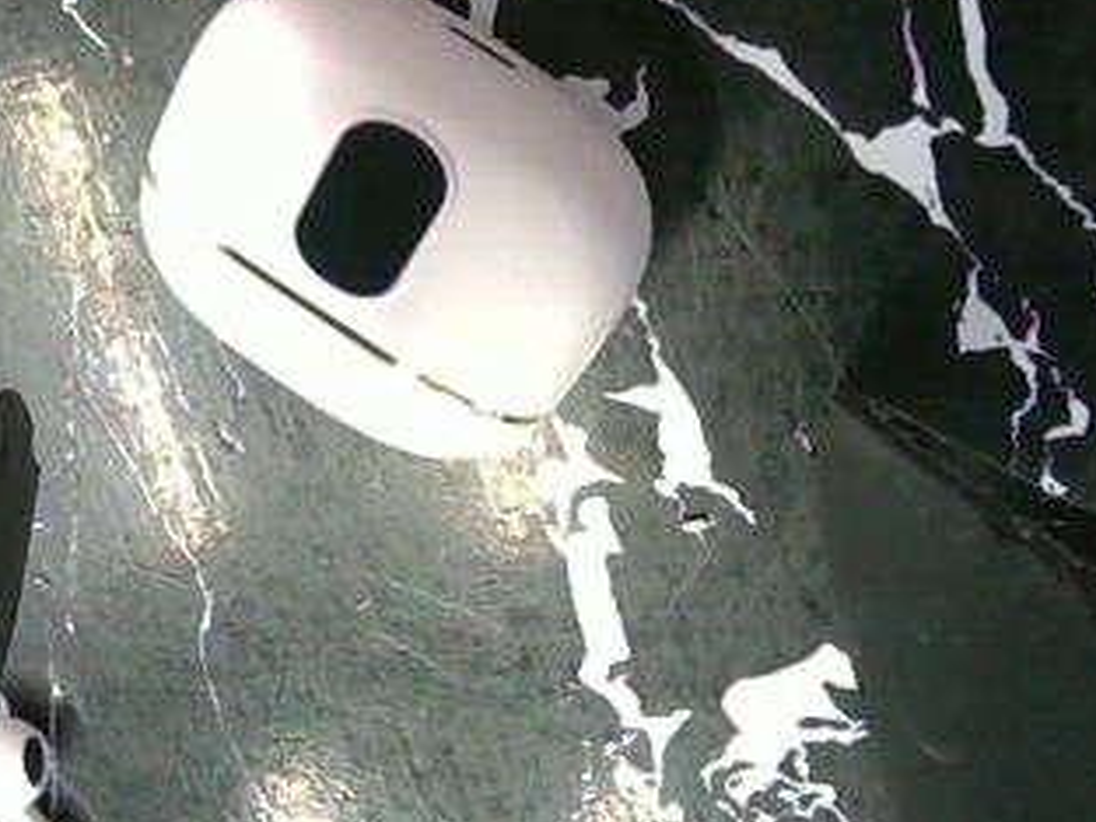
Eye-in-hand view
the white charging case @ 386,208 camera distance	0.14 meters.
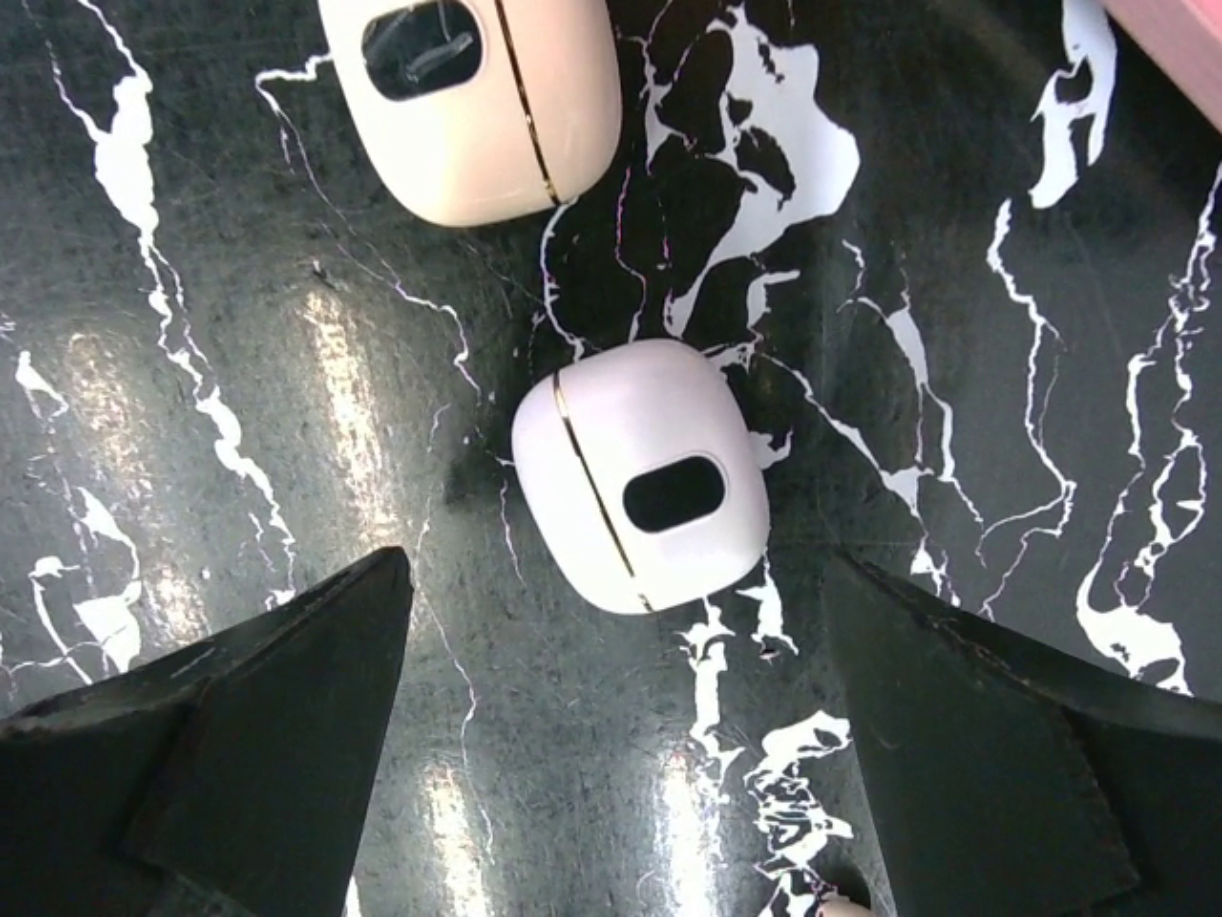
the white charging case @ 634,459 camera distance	0.14 meters.
